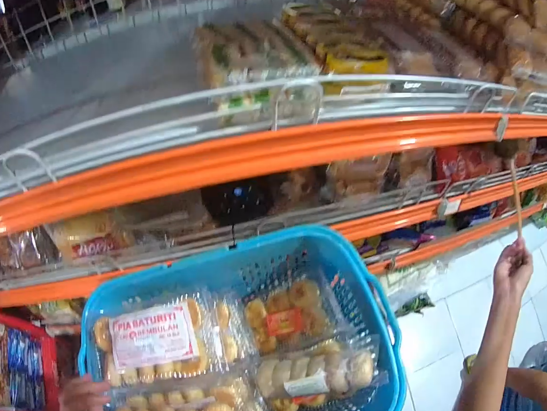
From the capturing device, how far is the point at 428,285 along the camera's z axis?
0.86 meters

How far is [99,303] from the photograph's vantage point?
33.6 centimetres

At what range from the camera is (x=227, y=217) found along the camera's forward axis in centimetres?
37.2

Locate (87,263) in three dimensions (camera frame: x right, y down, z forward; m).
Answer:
(-0.254, 0.078, 0.342)

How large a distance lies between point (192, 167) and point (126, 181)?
0.06m

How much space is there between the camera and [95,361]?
11.57 inches

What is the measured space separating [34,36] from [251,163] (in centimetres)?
61.1

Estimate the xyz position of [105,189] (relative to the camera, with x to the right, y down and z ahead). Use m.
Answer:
(-0.142, -0.015, 0.223)

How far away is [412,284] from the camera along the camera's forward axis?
0.82 meters

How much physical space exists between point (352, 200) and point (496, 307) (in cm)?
28.2

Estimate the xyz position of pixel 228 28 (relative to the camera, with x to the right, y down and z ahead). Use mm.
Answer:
(-41, -179, 257)

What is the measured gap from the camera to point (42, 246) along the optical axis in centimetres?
32.7

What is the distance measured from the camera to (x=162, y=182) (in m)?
0.24

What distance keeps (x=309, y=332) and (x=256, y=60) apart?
36.0 cm

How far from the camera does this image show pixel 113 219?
31.5 centimetres

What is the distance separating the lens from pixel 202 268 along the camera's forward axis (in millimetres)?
382

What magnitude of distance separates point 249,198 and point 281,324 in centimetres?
19.6

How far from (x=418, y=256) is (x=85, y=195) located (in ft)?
2.78
